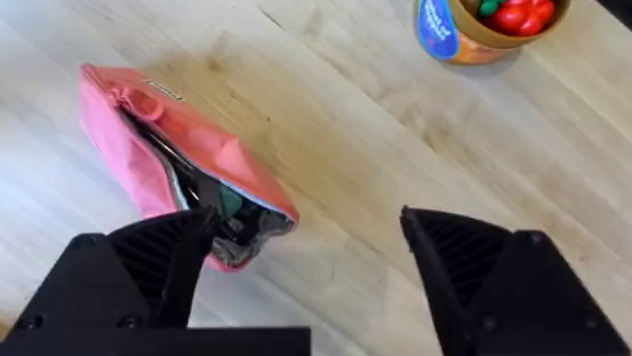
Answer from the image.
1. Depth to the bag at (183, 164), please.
Estimated at 13.8 inches.
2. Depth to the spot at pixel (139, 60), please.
Estimated at 16.6 inches.
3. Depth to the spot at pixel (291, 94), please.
Estimated at 17.8 inches.
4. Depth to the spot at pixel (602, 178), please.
Estimated at 20.7 inches.
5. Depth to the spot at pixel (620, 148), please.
Estimated at 21.2 inches.
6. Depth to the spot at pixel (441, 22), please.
Estimated at 17.1 inches.
